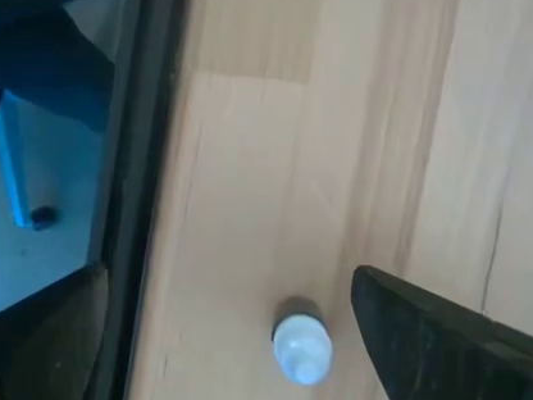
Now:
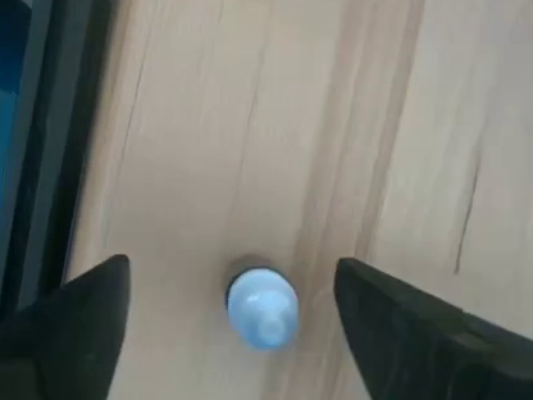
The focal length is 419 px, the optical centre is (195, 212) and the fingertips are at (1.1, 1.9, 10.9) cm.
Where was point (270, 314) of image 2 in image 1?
[308, 359]
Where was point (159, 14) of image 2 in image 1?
[212, 94]
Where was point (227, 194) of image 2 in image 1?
[273, 242]
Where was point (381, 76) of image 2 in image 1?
[407, 138]
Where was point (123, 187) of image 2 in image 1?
[186, 237]
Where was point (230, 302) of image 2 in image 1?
[275, 342]
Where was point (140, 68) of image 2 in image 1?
[198, 136]
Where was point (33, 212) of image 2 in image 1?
[116, 251]
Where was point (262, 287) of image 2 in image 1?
[301, 334]
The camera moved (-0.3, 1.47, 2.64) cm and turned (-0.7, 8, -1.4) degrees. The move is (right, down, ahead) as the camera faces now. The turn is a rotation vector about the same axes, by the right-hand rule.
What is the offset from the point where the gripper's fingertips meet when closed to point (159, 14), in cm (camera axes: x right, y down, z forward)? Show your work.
In image 1: (212, 94)
Lens distortion: small
With the camera's turn undone = (212, 94) rotated by (0.7, -8, 1.4) degrees = (156, 88)
Parallax in y = 88 − 14 = 74 px
Pixels from centre = 88 − 212 = -124 px
Depth = (focal length × move down − pixels from centre × move ahead) ÷ parallax = (419 × 1.47 − (-124) × 2.64) ÷ 74 = (615.93 − (-327.36)) ÷ 74 = 943.29 ÷ 74 = 12.7 cm
Right of the camera = (x − centre x) × depth ÷ focal length = (159 − 195) × 12.7 ÷ 419 = -1.1 cm
Down from the camera = (y − centre y) × depth ÷ focal length = (14 − 212) × 12.7 ÷ 419 = -6.0 cm
From the fingertips = (right, down, depth) − fingertips = (-1.1, -6.0, 12.7) − (1.1, 1.9, 10.9) = (-2.2, -7.9, 1.8) cm
Would the fingertips close on that exact spot? no
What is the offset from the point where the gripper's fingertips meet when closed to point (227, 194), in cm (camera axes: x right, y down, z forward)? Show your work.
In image 1: (273, 242)
Lens distortion: small
With the camera's turn undone = (273, 242) rotated by (0.7, -8, 1.4) degrees = (213, 238)
Parallax in y = 238 − 194 = 44 px
Pixels from centre = 238 − 212 = 26 px
Depth = (focal length × move down − pixels from centre × move ahead) ÷ parallax = (419 × 1.47 − 26 × 2.64) ÷ 44 = (615.93 − 68.64) ÷ 44 = 547.29 ÷ 44 = 12.4 cm
Right of the camera = (x − centre x) × depth ÷ focal length = (227 − 195) × 12.4 ÷ 419 = 0.9 cm
Down from the camera = (y − centre y) × depth ÷ focal length = (194 − 212) × 12.4 ÷ 419 = -0.5 cm
From the fingertips = (right, down, depth) − fingertips = (0.9, -0.5, 12.4) − (1.1, 1.9, 10.9) = (-0.2, -2.4, 1.5) cm
Would the fingertips close on that exact spot? no
